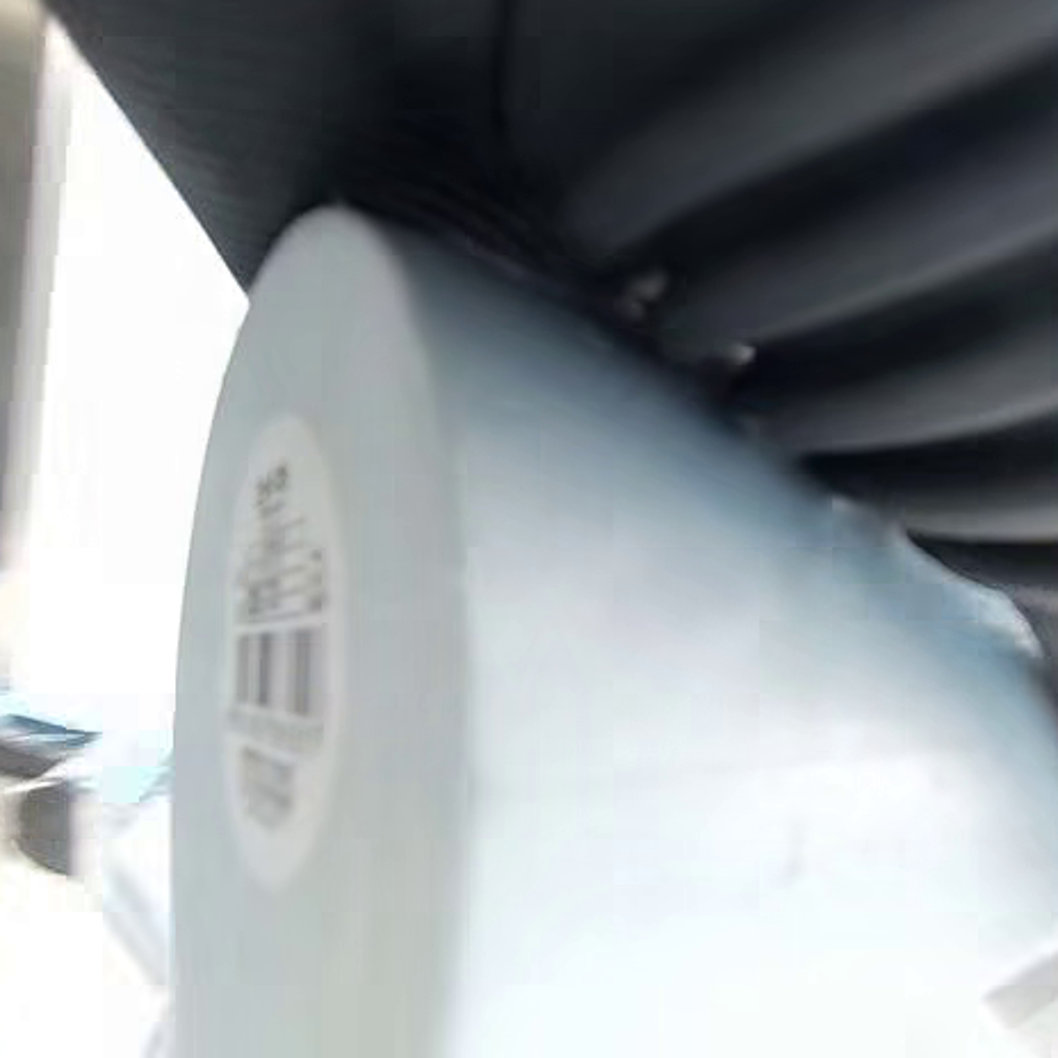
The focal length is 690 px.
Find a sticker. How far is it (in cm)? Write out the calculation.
Position in the image: (286, 557)
Edges: (282, 418), (282, 883)
Size in pixels = 883 - 418 = 465 px
Physical size ~ 4.7 cm
Depth = focal length * physical size / size in pixels = 690 * 4.7 / 465 = 7.0 cm
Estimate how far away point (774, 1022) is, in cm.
6.0
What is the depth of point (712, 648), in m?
0.061
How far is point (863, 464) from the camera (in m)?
0.070
